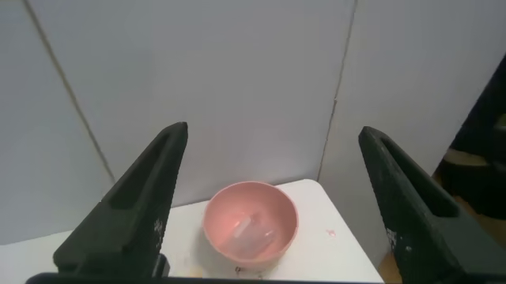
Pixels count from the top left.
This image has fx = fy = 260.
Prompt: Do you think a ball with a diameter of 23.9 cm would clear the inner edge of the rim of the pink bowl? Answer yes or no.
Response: No

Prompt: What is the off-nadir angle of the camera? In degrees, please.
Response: 52

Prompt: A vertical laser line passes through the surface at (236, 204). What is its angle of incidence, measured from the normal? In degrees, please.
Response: 58

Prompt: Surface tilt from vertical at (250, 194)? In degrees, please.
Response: 25

